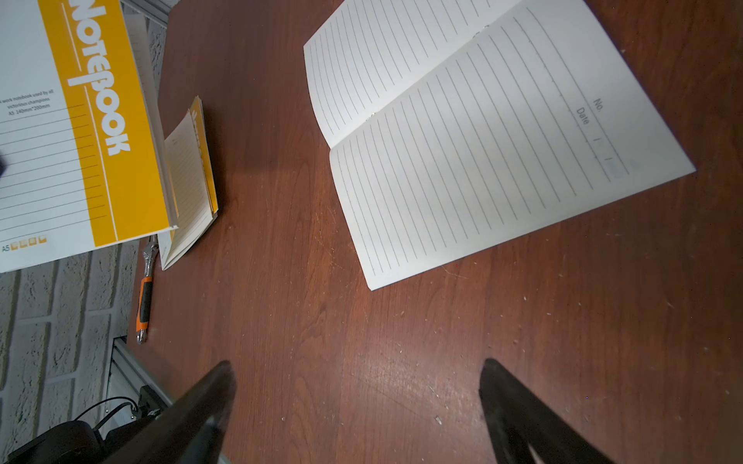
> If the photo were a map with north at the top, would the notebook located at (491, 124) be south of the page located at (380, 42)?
yes
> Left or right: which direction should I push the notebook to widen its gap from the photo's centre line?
right
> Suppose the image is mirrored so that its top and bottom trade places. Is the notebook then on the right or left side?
right
